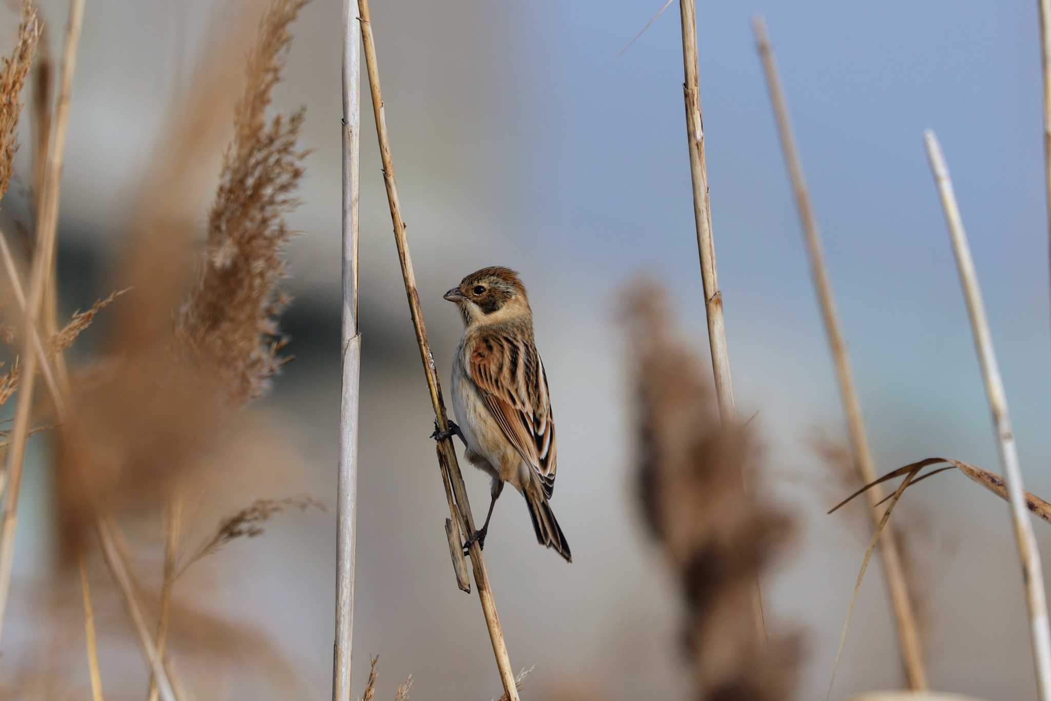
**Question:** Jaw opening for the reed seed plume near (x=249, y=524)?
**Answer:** 1.3 centimeters.

